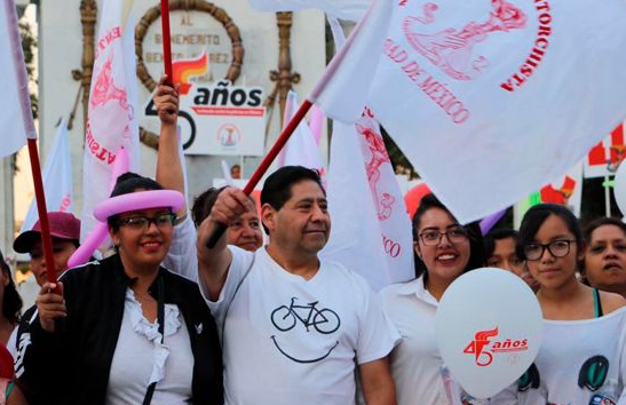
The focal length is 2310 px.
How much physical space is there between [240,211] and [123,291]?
1.92ft

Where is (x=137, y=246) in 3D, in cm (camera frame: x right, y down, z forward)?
(-61, 15, 799)

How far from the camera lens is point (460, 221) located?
7.09m

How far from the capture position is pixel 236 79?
2660 cm

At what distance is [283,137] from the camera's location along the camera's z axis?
7.56 m

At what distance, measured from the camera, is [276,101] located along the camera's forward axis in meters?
26.6

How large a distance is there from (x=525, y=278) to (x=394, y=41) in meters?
2.10

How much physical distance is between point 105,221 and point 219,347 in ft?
2.02

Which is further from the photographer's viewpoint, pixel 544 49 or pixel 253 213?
pixel 253 213

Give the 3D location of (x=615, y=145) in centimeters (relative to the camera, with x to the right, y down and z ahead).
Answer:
(271, -51, 2072)

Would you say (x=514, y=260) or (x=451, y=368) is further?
(x=514, y=260)

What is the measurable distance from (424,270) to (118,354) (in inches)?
83.5

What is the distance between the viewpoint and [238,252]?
8411 millimetres

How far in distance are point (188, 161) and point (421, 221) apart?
57.2 ft

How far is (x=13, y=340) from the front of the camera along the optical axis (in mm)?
8961

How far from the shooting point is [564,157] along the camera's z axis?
7.33m

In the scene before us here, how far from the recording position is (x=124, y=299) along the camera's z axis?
7912 mm

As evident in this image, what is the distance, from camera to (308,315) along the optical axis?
8.05 m

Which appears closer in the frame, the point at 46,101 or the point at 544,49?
the point at 544,49

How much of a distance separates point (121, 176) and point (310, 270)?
1.03m

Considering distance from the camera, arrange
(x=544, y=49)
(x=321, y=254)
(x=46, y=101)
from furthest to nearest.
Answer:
(x=46, y=101) → (x=321, y=254) → (x=544, y=49)

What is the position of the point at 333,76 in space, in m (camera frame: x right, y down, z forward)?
(0.07, -0.41, 7.55)

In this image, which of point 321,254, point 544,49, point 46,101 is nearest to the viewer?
point 544,49
